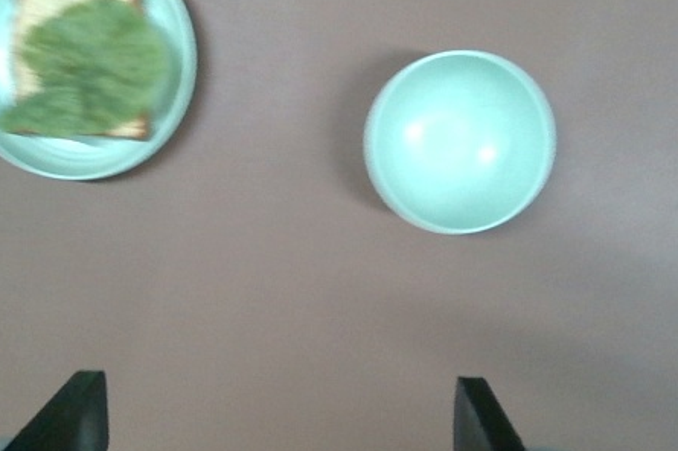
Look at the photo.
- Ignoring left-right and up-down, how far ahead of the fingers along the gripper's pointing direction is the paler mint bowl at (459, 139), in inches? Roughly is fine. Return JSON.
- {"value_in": 13}
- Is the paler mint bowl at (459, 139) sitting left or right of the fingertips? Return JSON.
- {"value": "right"}
